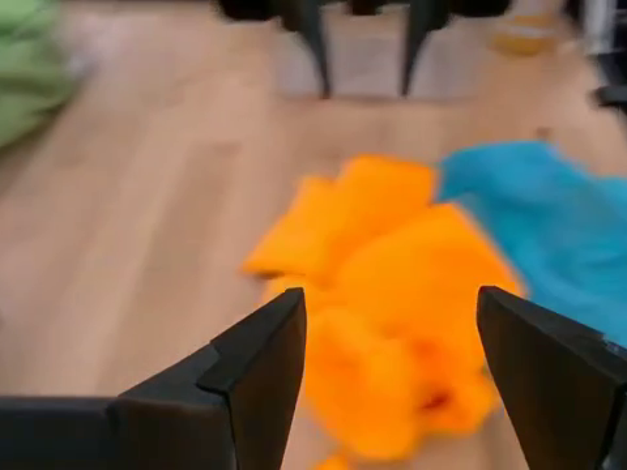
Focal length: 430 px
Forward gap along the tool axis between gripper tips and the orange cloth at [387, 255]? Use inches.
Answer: 5.6 inches.
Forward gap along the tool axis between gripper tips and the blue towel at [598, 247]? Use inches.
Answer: 6.9 inches.
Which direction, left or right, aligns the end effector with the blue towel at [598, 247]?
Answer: Right.
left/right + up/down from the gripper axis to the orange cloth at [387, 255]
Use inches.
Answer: Right by 0.4 inches; down by 1.6 inches.
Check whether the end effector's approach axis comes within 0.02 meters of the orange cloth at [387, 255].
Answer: Nope.
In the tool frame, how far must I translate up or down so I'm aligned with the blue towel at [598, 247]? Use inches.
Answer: Down by 1.9 inches.
